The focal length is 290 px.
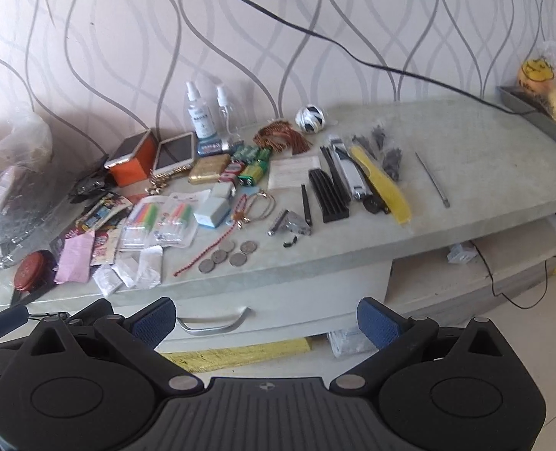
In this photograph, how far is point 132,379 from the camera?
0.053 metres

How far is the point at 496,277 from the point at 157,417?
533 mm

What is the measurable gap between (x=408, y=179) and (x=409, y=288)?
16.9 centimetres

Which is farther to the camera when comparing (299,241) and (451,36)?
(451,36)

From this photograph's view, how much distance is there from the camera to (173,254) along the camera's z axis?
0.333 meters

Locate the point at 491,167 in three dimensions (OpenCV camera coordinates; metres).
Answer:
(0.332, -0.092, 0.348)

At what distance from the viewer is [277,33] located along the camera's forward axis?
44.7 centimetres

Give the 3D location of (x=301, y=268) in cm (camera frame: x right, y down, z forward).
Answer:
(2.5, 4.5, 29.7)

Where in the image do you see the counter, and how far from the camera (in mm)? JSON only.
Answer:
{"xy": [481, 151], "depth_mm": 381}

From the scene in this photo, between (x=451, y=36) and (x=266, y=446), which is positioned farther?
(x=451, y=36)

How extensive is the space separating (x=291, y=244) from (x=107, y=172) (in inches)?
15.19

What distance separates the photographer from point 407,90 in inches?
20.63

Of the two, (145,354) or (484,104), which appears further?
(484,104)

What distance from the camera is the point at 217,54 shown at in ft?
1.522

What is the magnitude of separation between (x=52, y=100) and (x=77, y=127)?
9.7cm

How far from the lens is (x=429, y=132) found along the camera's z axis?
1.453 feet

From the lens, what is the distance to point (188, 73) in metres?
0.480

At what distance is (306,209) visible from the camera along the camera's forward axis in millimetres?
342
